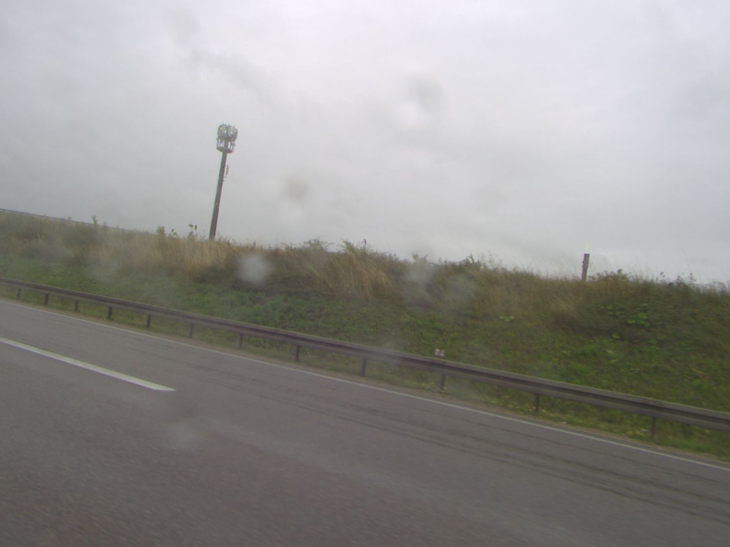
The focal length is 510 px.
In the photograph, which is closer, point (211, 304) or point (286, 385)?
point (286, 385)

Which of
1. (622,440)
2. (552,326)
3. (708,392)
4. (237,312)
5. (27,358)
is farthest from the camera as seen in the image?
(237,312)

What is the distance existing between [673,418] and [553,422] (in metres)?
2.03

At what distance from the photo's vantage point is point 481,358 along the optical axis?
46.1 feet

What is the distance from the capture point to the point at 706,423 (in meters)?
9.21

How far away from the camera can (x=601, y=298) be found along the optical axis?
50.4 ft

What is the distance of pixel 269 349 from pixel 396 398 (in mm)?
6169

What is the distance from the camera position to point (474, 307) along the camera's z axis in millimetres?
16301

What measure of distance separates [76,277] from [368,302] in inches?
590

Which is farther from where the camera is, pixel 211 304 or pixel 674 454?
pixel 211 304

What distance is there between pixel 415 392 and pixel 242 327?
571cm

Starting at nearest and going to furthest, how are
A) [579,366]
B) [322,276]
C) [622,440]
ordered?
[622,440]
[579,366]
[322,276]

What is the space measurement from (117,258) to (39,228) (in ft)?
33.9

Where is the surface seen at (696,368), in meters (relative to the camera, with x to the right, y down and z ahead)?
(7.69, 2.15, 12.64)

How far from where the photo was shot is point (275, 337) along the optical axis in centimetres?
1354

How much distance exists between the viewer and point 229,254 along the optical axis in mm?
21546

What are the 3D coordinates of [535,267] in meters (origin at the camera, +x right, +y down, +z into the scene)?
(5.57, -0.16, 17.58)

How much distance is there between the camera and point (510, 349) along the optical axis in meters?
14.3

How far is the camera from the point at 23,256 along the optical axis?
27603mm

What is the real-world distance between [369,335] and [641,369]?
710 centimetres

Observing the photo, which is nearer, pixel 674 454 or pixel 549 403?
pixel 674 454

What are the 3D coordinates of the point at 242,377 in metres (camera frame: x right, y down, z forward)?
(-2.14, 1.74, 8.76)

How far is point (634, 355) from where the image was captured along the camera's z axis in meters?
13.5
